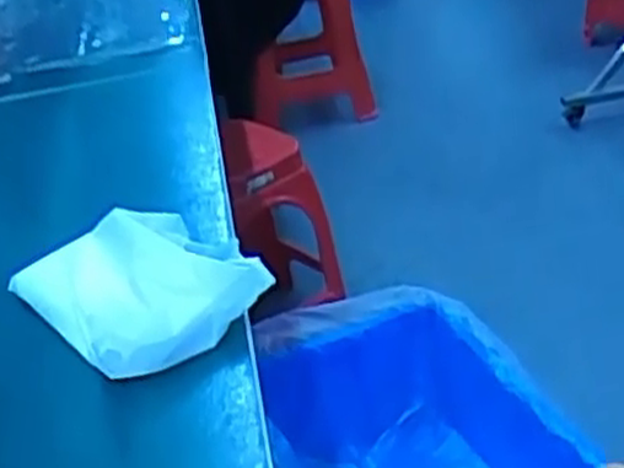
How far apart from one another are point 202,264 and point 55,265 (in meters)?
0.129

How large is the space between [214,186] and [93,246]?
17.6 cm

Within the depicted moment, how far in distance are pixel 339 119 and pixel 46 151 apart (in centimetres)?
173.2

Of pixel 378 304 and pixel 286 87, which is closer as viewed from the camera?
pixel 378 304

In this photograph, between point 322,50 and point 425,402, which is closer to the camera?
point 425,402

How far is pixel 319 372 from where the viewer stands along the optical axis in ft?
4.923

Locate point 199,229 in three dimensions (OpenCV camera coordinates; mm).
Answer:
(-99, -4, 822)

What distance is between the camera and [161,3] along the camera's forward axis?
5.122 ft

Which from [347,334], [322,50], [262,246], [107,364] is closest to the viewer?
[107,364]

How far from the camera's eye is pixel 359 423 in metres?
1.577

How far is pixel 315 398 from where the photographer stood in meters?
1.518

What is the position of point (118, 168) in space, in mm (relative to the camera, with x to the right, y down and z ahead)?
(-199, -67, 969)

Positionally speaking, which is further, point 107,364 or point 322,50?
point 322,50

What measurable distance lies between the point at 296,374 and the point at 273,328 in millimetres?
98

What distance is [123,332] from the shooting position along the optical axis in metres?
0.628

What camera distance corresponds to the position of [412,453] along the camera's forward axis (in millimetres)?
1573

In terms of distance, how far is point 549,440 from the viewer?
136.8 centimetres

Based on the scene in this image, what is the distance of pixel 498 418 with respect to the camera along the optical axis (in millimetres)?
1507

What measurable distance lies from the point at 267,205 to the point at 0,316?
2.653 ft

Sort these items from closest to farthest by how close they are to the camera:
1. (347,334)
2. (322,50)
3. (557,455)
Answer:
(557,455) → (347,334) → (322,50)

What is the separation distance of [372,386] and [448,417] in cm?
14.2

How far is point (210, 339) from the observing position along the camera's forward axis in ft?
2.125

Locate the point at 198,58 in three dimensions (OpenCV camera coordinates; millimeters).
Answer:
(-123, -190, 1027)
